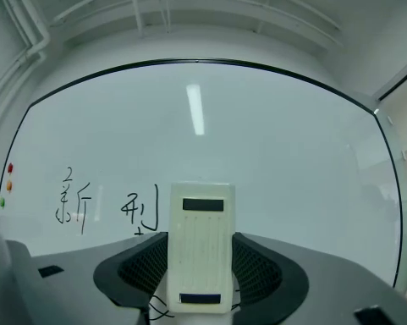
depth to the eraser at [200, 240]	85 millimeters
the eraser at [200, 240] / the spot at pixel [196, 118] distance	134 millimeters
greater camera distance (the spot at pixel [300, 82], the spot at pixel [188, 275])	The spot at pixel [300, 82]
